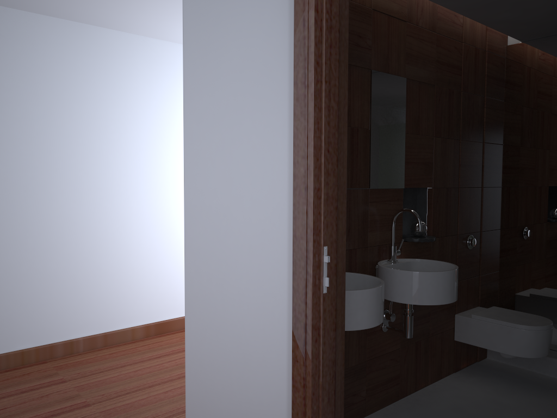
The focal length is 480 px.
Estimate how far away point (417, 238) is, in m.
2.929
